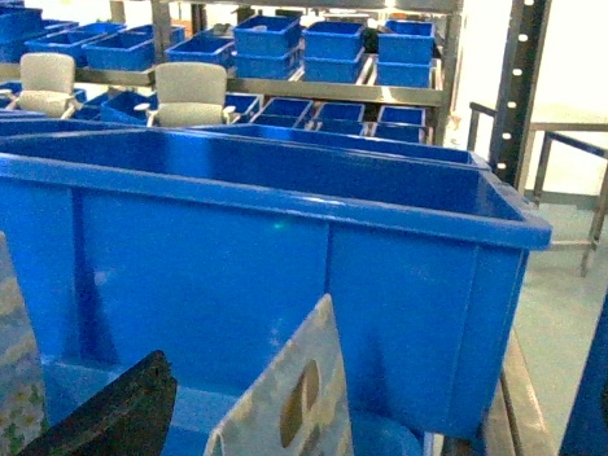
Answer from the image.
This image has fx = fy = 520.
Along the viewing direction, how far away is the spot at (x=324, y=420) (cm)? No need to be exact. 22 centimeters
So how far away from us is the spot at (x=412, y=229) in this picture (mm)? 330 millimeters
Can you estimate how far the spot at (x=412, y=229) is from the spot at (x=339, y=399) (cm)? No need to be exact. 13 centimeters
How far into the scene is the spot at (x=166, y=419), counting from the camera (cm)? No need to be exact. 10 centimeters
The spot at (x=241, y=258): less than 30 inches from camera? Yes
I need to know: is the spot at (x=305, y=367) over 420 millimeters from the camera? No
